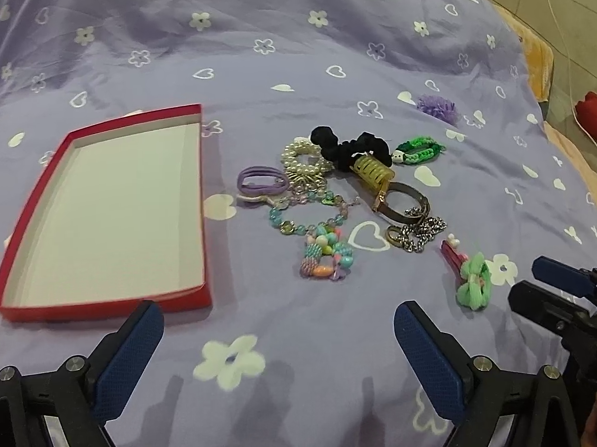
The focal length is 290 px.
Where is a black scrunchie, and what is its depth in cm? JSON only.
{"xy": [345, 146], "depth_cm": 28.1}
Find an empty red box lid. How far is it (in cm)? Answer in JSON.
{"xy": [106, 215], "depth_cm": 25.5}
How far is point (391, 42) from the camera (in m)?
0.50
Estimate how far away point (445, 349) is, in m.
0.07
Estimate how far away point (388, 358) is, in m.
0.15
